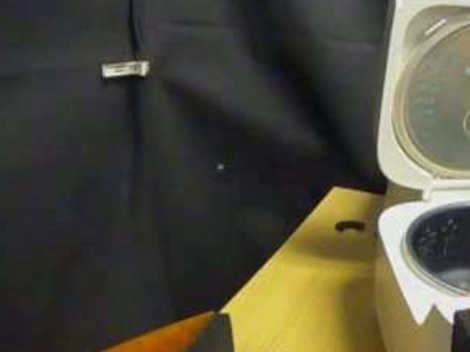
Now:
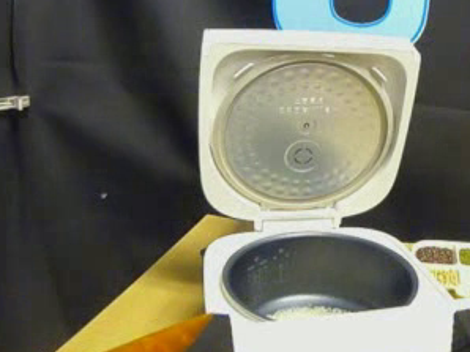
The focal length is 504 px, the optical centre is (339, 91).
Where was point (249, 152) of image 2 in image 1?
[429, 116]
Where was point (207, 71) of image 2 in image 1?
[400, 27]
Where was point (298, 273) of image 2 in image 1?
[467, 246]
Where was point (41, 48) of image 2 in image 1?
[163, 11]
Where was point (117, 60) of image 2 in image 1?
[246, 27]
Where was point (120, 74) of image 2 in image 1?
[249, 41]
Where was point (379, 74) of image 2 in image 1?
out of view
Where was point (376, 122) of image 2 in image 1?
out of view
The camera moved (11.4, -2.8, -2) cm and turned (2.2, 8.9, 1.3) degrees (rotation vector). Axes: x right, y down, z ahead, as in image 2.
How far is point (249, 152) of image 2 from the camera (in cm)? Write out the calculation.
Match in image 1: (429, 116)
Lens distortion: too large to triangulate
Depth: about 55.0 cm
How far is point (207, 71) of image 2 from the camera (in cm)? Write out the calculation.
Match in image 1: (400, 27)
Lens distortion: too large to triangulate
Depth: about 49.4 cm
